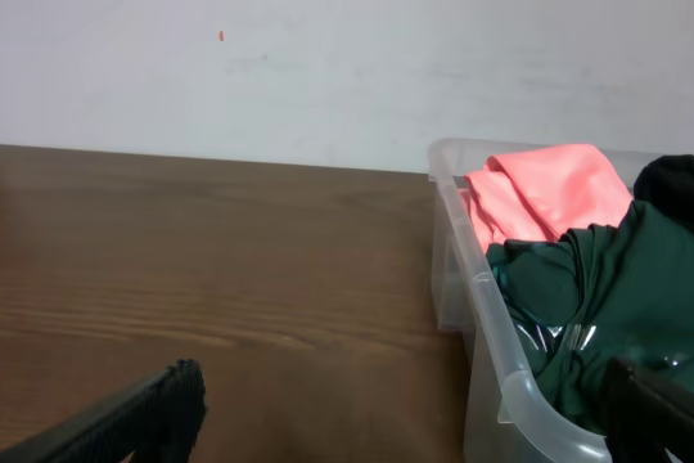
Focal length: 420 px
Input: Does the green garment @ (631, 291) lie closer than 2.6 inches to the tips of the claw?
Output: No
Input: How far should the hand move laterally to line up with the pink garment @ (549, 190)? Answer in inches. A rough figure will do. Just the number. Use signs: + is right.
Output: 4
Input: Tell me if the container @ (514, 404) is further right than the fingers.
Output: Yes
